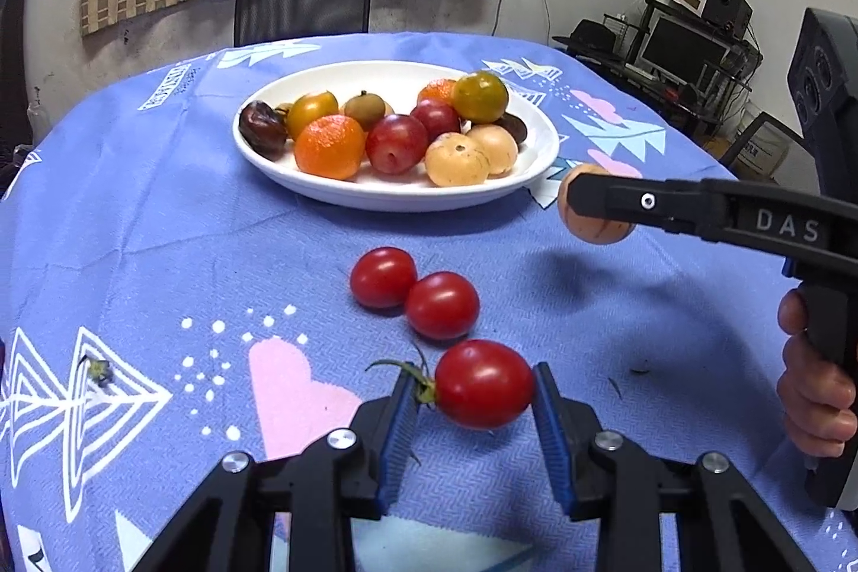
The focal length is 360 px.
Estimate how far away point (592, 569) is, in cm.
10.1
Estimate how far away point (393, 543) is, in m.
0.100
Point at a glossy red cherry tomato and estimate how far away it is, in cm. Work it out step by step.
Location: (482, 379)
Edges: (434, 384), (534, 384)
Apparent size = 534 - 434 = 100 px
Physical size ≈ 3.1 cm
Depth = focal length · physical size / apparent size = 360 · 3.1 / 100 = 11.2 cm
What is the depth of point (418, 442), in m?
0.131
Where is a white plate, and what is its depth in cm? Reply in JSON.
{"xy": [396, 82], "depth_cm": 33.3}
